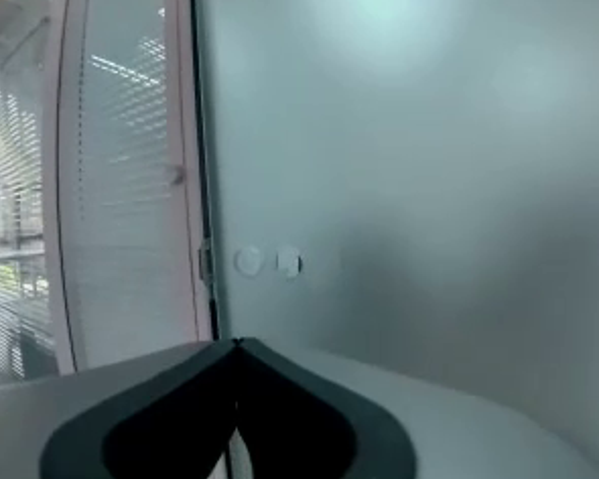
Which of these two is further from the camera: point column 171, row 234, point column 291, row 161? Point column 171, row 234
What depth does the camera see point column 307, row 118 at (cm)? 36.3 centimetres
Estimate the camera's range to point column 218, row 39. In cm, please. 38.7 centimetres
